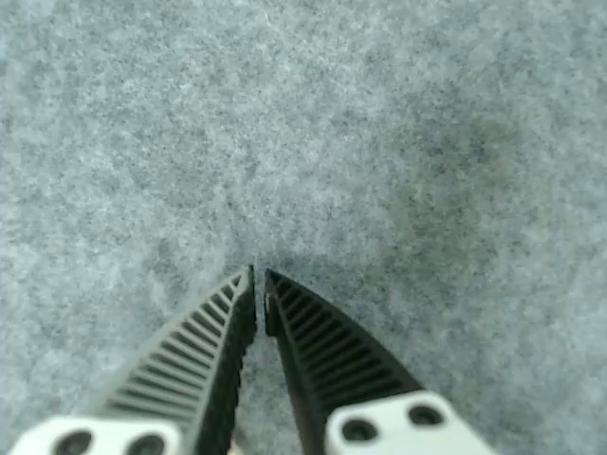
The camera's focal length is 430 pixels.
Q1. Say the depth of the point at (142, 267). A rough figure will do.
A1. Approximately 0.12 metres

Q2. Say the depth of the point at (160, 91). A rough figure will do.
A2. Approximately 0.12 metres

Q3. Say the depth of the point at (420, 280). A rough figure will do.
A3. Approximately 0.13 metres

Q4. Say the depth of the point at (60, 354). A rough figure will do.
A4. Approximately 0.12 metres

Q5. Say the depth of the point at (14, 251). A rough figure will do.
A5. Approximately 0.12 metres

Q6. Say the depth of the point at (469, 95). A rough figure will do.
A6. Approximately 0.13 metres

